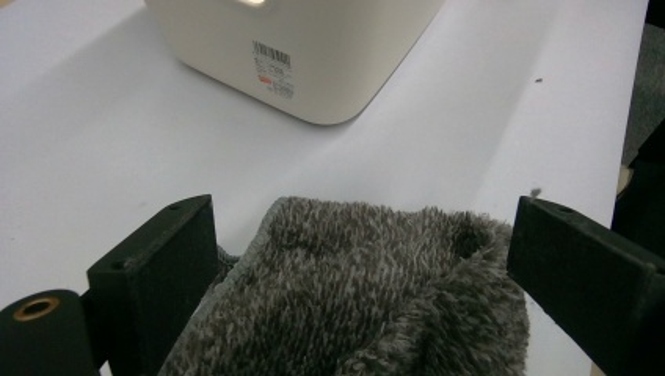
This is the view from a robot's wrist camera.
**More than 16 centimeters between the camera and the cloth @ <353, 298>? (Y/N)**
N.

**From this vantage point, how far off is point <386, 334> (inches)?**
4.3

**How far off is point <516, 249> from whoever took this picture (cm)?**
9.6

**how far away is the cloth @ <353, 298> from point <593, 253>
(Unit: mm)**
75

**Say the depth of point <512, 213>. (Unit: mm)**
210

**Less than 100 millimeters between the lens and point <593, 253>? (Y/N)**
Y.

